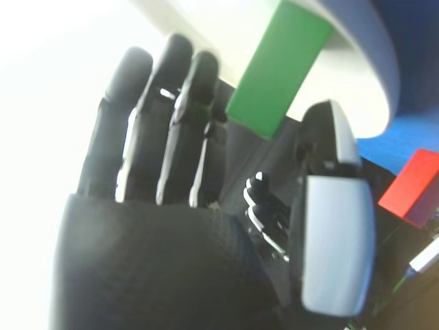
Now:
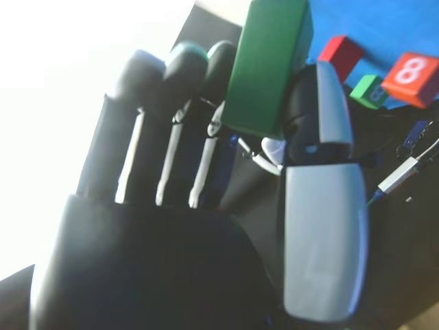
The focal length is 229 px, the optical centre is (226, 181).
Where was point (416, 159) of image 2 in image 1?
out of view
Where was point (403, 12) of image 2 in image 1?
out of view
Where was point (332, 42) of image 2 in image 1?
[413, 162]
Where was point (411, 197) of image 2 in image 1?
out of view
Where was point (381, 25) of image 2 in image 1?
out of view
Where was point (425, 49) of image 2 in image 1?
out of view
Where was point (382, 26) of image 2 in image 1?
out of view
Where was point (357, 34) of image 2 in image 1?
out of view
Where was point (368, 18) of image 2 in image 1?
out of view
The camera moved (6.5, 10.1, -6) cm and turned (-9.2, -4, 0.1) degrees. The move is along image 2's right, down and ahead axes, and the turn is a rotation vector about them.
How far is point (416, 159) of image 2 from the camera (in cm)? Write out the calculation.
Same point in image 1: out of view, so can't triangulate
Depth: about 44.6 cm
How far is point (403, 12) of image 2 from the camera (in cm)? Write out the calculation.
Same point in image 1: out of view, so can't triangulate
Depth: about 14.9 cm
